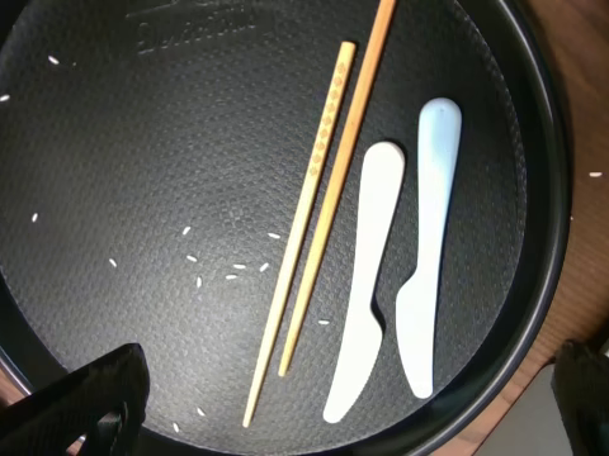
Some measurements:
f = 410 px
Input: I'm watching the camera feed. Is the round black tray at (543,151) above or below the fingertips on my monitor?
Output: In the picture, the round black tray at (543,151) is above the fingertips.
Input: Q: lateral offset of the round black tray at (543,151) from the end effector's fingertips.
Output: Just about 10.0 cm right.
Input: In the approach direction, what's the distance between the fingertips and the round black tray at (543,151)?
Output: Around 13.7 cm forward.
